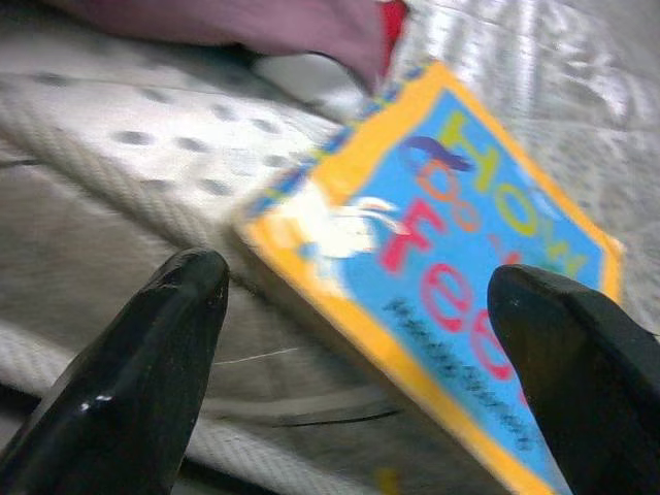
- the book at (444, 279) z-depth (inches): 5.8
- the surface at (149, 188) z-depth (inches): 4.5
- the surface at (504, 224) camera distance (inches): 7.2
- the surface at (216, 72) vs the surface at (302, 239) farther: surface at (216, 72)
